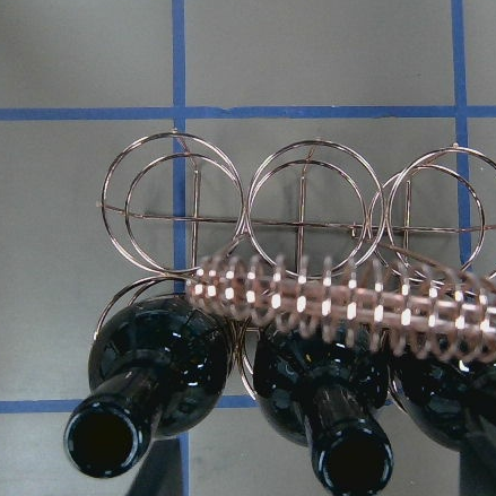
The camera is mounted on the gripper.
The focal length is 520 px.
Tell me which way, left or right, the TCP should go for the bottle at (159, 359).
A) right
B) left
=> B) left
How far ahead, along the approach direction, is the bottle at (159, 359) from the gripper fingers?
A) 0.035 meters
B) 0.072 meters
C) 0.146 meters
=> B) 0.072 meters
